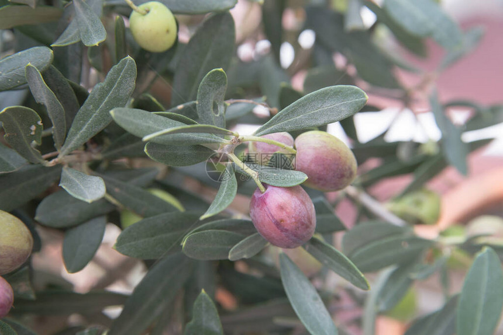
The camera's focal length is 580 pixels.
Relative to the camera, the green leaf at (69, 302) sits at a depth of 0.220 meters.
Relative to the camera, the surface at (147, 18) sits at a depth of 0.179 meters.
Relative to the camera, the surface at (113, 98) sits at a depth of 0.161 meters.
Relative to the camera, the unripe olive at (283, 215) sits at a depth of 0.156 meters.
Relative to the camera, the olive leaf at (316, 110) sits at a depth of 0.159 meters.
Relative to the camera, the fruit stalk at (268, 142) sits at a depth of 0.154 meters.
